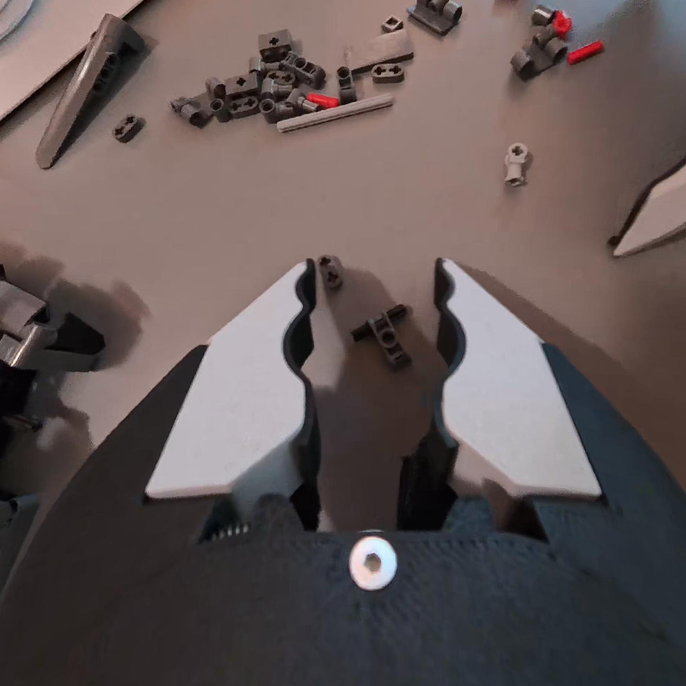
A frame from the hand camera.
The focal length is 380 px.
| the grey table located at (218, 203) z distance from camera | 177 millimetres |
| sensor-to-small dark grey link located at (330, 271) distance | 158 millimetres |
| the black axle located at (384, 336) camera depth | 151 millimetres |
